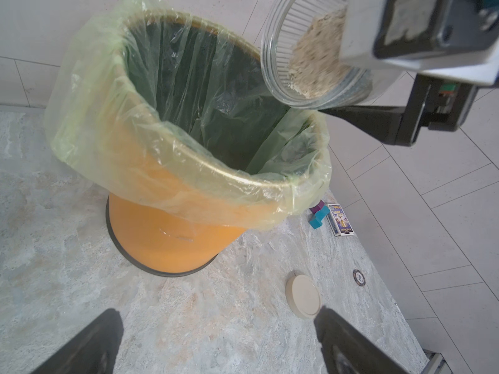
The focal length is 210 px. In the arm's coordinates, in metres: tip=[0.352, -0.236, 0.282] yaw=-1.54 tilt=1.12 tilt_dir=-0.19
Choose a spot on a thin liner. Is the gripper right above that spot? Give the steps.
Thin liner: at (84, 106)
Spot straight below the gripper: (142, 339)
Offset right in the image ≈ -0.099 m
Offset up in the image ≈ 0.131 m
Image right, in the arm's axes = (cos(yaw), sin(yaw)) = (cos(-1.54), sin(-1.54)) = (0.031, -1.000)
Image up, in the arm's axes = (-sin(yaw), cos(yaw)) = (1.000, 0.031)
Move = offset right · image right + offset up · image up = -0.099 · (0.031, -1.000) + 0.131 · (1.000, 0.031) = (0.128, 0.103) m
Goal = tip + move = (0.352, -0.236) + (0.128, 0.103) = (0.480, -0.133) m
Length of the move = √(0.128² + 0.103²) = 0.164 m
Lined up (within 0.02 m)? 0.164 ≥ 0.02, so no
